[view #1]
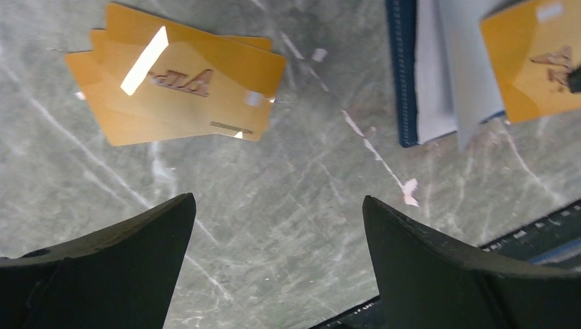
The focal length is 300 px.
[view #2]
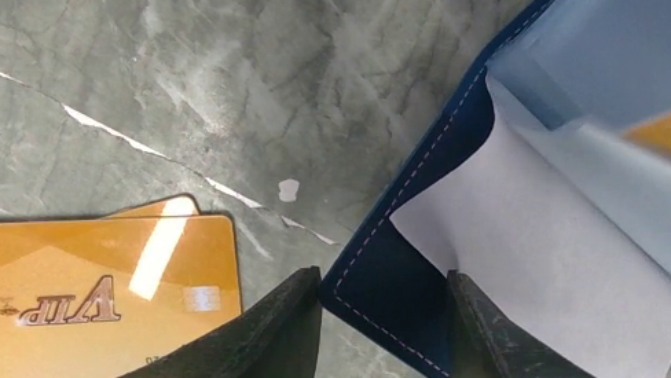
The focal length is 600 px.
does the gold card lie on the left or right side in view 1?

Left.

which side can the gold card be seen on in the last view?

Left.

